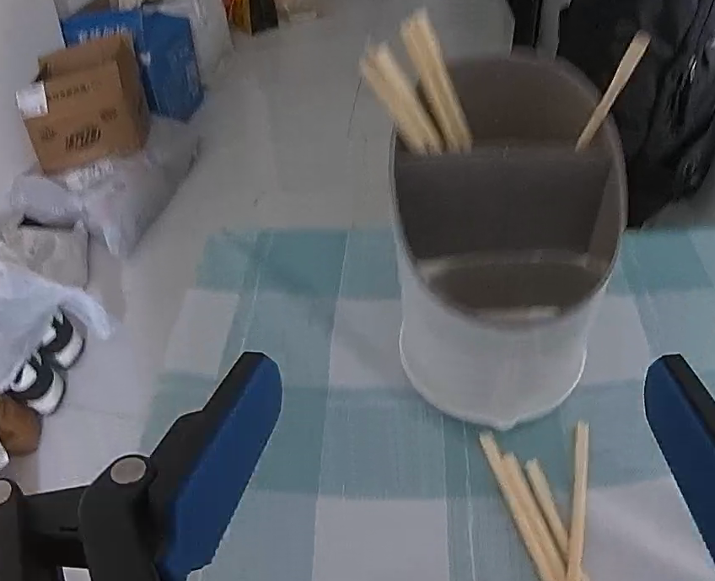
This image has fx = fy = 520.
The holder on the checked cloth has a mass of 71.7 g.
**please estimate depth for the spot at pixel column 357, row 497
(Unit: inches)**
10.8

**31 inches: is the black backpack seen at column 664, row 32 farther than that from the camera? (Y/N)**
N

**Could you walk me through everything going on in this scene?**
A divided holder with some wooden sticks in it stands on a teal and white checked cloth, and more sticks lie in front of it. Two blue-padded gripper fingers reach in from the left and right edges. Behind, on a pale floor, there are boxes, plastic bags, black and white shoes and a black bag.

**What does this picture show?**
A two-fingered gripper is positioned over a checked cloth with a holder and several wooden sticks on it.

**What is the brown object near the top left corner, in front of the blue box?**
An open cardboard box

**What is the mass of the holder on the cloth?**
The holder has a mass of 71.7 g.

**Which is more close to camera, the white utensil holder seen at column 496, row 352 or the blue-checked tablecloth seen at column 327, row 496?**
white utensil holder

